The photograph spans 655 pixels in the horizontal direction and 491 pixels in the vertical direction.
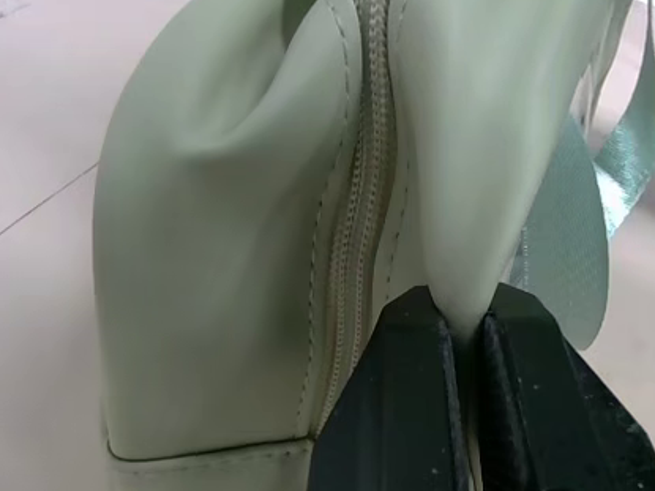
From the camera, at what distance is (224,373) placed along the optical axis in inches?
4.33

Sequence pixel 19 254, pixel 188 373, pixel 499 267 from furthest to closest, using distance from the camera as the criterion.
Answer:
pixel 19 254
pixel 188 373
pixel 499 267

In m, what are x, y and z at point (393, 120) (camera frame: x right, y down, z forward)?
(0.011, -0.020, 0.099)

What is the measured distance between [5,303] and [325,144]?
7.11 inches

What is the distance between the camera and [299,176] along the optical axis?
3.94 inches

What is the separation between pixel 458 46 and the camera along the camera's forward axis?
91mm

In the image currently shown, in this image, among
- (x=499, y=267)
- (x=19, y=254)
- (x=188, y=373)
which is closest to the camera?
(x=499, y=267)

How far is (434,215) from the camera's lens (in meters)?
0.086

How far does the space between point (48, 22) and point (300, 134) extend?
34.9 cm

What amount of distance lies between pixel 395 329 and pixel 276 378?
0.137 ft

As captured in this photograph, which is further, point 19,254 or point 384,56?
point 19,254

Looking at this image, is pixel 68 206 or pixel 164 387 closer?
pixel 164 387

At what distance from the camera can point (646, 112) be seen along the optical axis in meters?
0.230

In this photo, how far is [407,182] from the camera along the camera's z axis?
3.92 inches

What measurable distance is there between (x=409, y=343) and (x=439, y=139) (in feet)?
0.102

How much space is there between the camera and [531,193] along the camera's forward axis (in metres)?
0.086

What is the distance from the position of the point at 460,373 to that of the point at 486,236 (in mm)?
19

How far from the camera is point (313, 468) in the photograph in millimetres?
63

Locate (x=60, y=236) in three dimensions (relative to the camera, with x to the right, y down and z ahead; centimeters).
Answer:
(-10.5, -0.4, 26.2)

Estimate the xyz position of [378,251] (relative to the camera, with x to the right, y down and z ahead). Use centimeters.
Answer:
(0.9, 0.1, 10.6)

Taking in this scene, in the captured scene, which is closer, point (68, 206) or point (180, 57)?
point (180, 57)

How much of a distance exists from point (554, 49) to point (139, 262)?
2.90 inches

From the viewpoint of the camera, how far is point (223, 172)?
9.7 cm
